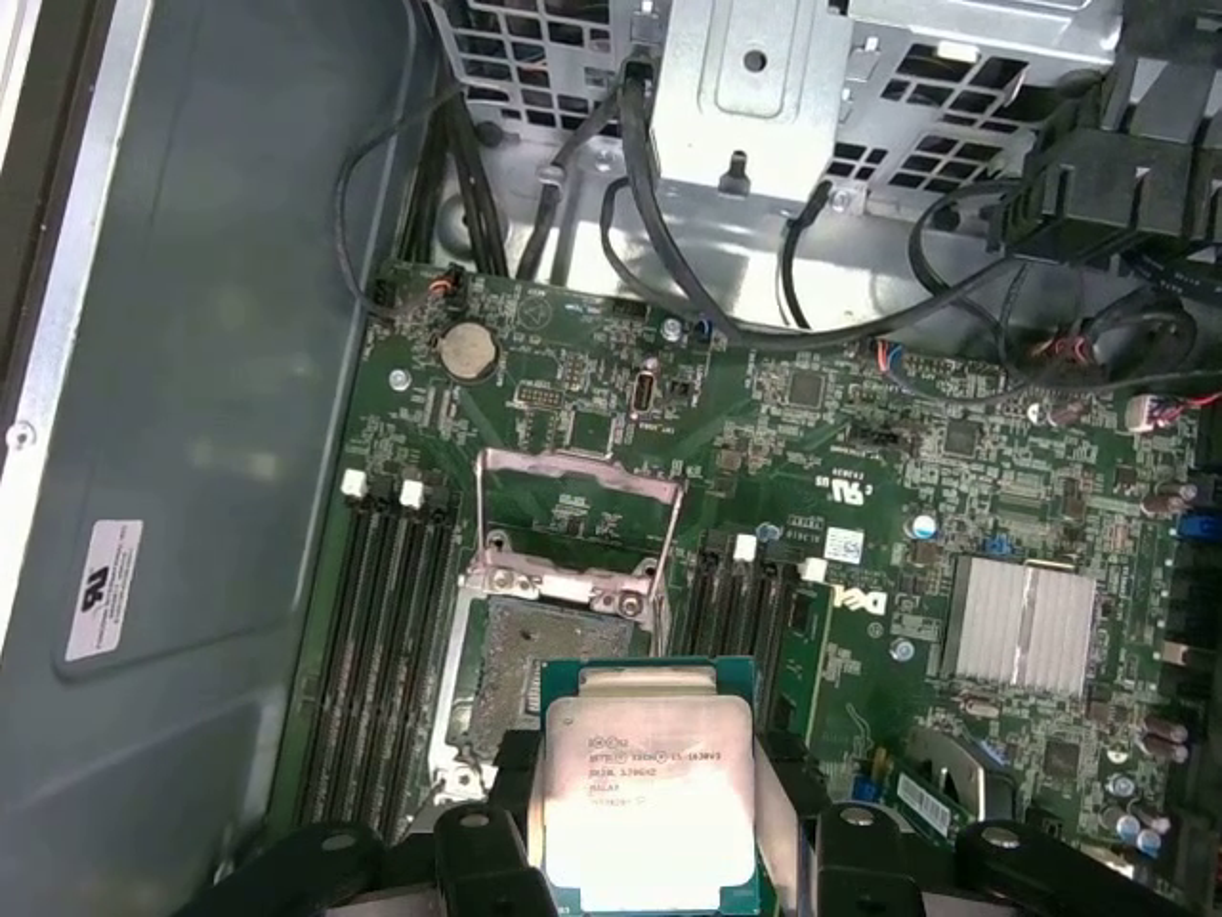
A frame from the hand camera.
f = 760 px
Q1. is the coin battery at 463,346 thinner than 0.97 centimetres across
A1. No

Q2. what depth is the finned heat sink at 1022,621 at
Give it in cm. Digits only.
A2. 25.7

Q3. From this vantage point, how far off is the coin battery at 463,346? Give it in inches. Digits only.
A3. 10.8

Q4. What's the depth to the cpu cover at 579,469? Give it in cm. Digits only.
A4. 27.3

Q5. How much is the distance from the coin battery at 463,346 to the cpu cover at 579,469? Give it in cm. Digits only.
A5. 6.1

